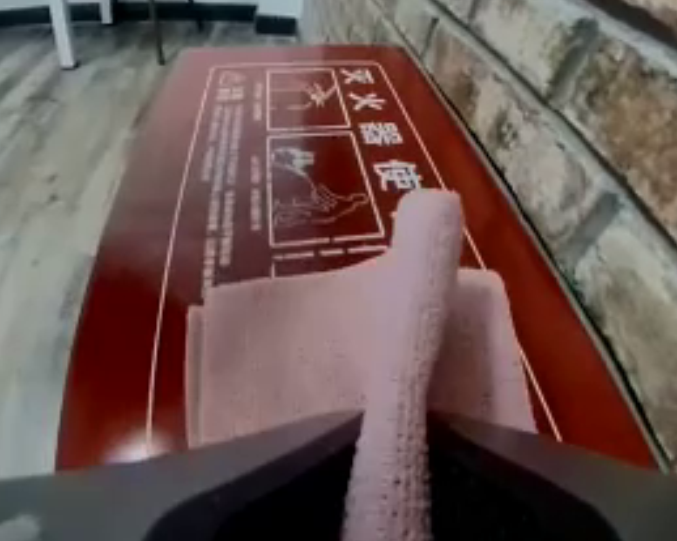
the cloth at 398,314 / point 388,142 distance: 0.128 meters.
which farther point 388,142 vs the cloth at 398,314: Point 388,142.
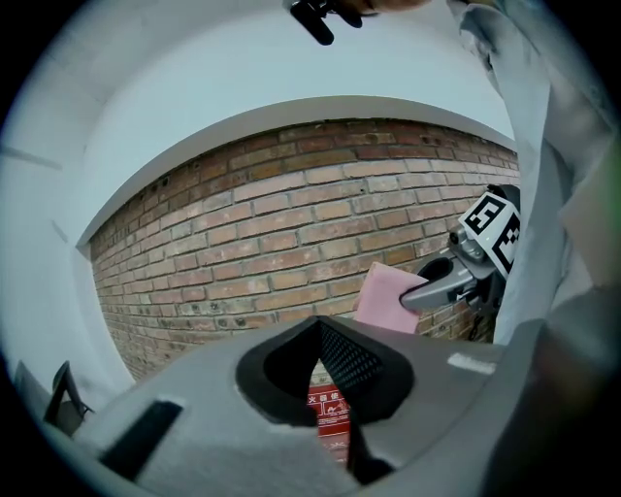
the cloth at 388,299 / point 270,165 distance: 0.479 meters.
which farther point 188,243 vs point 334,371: Point 188,243.
